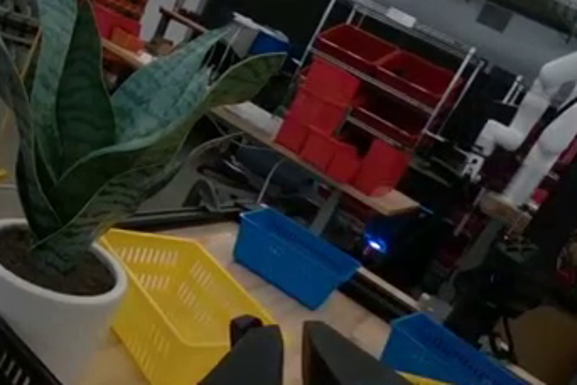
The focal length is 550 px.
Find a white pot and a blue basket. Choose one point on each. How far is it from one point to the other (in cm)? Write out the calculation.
White pot: at (59, 323), depth ~ 30.0 cm
Blue basket: at (280, 249), depth ~ 67.8 cm
Gap in the image plane ~ 15.1 cm
Depth gap = 67.8 - 30.0 = 37.8 cm
Total distance = sqrt(gap in the image plane**2 + depth gap**2) = sqrt(15.1**2 + 37.8**2) = 40.7 cm
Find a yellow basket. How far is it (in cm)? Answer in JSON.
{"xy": [186, 298], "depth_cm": 51.8}
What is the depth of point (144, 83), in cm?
30.6
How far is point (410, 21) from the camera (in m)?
3.983
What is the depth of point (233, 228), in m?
0.795
